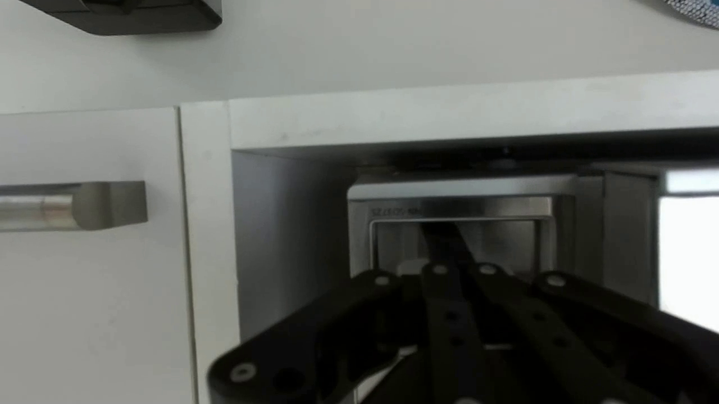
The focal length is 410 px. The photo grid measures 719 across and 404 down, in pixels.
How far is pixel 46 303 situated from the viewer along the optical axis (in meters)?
0.17

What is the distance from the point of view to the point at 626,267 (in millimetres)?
122

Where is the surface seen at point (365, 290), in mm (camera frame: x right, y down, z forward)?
(1, 24, 113)

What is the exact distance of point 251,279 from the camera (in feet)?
0.57

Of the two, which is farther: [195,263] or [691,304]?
[195,263]

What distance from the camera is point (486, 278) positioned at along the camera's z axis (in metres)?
0.12

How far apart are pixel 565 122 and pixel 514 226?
0.137ft

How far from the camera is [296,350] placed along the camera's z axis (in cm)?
9.1

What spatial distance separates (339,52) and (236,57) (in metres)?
0.14

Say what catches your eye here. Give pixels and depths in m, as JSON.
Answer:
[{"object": "large silver button", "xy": [508, 243], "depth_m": 0.156}, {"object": "white cabinet niche", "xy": [264, 235], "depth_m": 0.190}, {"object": "cabinet handle", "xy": [73, 207], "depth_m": 0.130}]

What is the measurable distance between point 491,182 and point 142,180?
133 millimetres

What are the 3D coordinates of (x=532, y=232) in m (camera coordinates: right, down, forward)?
(0.064, 0.011, 0.155)

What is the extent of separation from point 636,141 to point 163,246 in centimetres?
18.8

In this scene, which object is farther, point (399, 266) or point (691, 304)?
point (399, 266)

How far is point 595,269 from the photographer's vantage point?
14.5 centimetres

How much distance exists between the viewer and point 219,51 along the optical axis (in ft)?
1.75

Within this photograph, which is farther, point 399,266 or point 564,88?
point 399,266

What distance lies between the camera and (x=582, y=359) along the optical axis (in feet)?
0.26
